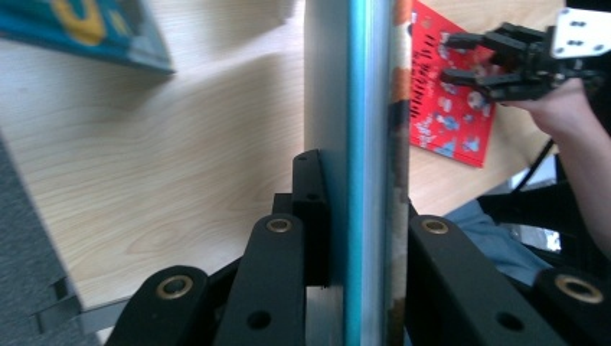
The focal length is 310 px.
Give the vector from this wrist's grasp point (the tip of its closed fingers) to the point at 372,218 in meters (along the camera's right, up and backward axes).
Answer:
(0.003, -0.002, 0.051)

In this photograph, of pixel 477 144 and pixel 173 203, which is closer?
pixel 173 203

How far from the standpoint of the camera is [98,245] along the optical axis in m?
0.272

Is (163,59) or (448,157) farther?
(448,157)

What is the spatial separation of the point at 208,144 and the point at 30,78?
144 millimetres

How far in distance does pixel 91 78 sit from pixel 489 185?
53.4cm

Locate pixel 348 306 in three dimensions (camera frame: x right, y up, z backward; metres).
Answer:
(0.009, -0.027, -0.063)

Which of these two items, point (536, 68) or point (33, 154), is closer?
point (33, 154)

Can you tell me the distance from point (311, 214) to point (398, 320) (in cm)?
3.3

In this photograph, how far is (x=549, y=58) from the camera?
0.319 meters

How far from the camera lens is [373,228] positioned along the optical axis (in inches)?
2.43

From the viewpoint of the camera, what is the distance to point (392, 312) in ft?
0.205

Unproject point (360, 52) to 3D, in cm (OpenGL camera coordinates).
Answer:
(1.1, 2.3, -6.0)

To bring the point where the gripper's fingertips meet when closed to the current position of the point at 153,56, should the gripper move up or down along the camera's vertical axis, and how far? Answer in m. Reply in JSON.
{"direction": "up", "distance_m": 0.094}

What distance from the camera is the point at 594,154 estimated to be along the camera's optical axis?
15.64 inches

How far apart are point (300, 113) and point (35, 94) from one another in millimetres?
232

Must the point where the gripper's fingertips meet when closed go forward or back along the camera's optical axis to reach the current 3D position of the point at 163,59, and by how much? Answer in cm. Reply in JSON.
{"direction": "forward", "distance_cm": 14.7}

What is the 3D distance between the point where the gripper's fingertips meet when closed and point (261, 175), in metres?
0.225

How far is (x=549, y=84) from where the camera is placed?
34.6cm

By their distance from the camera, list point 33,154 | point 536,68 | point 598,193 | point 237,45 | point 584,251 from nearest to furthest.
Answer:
point 33,154, point 237,45, point 536,68, point 598,193, point 584,251

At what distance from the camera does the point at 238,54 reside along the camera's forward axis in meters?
0.312

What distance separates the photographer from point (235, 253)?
324mm

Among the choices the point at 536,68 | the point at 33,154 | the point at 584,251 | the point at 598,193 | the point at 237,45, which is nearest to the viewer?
the point at 33,154

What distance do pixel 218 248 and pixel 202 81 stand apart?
0.545 feet

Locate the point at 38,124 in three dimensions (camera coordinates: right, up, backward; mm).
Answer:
(-213, 38, -248)

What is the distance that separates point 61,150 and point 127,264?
113 mm

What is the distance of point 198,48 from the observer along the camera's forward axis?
11.61 inches
